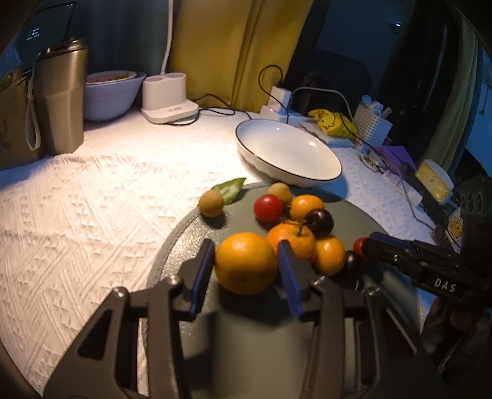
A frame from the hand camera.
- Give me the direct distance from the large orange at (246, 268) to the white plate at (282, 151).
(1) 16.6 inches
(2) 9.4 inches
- 2
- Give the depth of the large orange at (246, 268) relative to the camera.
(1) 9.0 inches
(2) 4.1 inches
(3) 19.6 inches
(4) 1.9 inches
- 2
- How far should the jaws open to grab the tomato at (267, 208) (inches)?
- 1.1 inches.
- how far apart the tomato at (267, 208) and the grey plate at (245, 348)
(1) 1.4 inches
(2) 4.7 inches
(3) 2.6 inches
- 2
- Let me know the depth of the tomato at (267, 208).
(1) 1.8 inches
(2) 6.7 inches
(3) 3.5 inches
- 2
